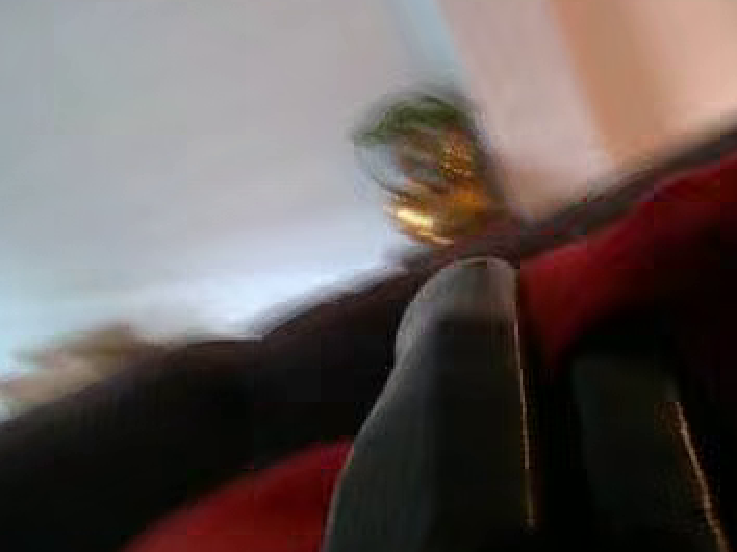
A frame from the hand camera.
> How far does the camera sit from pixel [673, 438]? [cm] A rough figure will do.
6
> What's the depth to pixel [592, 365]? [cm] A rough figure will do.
7
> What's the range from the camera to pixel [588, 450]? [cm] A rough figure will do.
6
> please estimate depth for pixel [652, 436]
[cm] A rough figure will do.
6
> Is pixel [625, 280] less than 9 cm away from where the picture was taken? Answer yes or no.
yes
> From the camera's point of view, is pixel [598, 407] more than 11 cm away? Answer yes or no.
no
